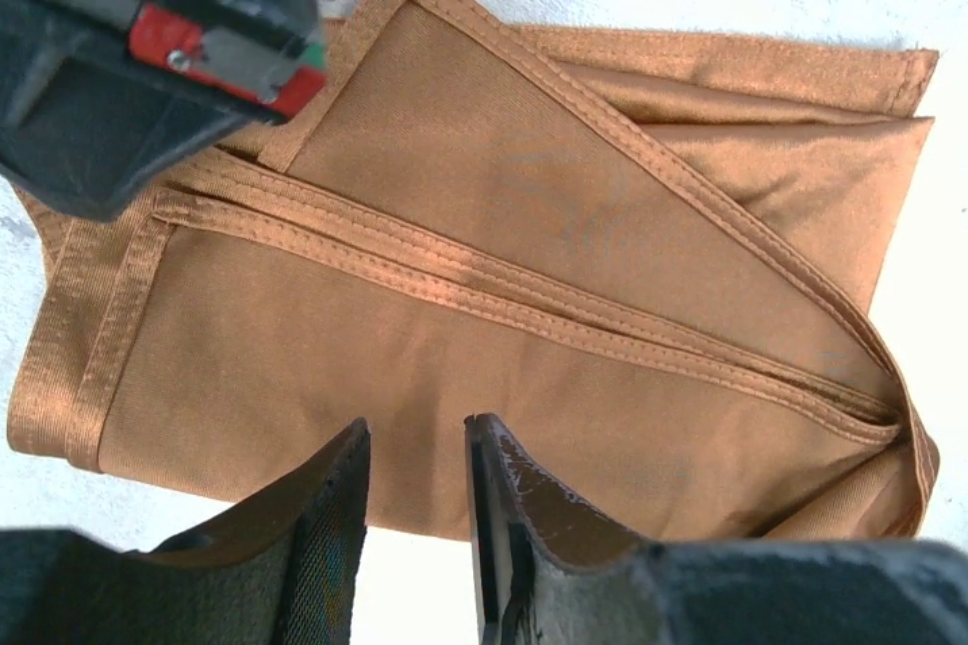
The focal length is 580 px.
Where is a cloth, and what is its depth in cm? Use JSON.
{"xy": [554, 229], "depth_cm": 17.0}
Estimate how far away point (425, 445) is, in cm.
17.9
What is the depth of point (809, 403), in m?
0.189
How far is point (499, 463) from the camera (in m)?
0.109
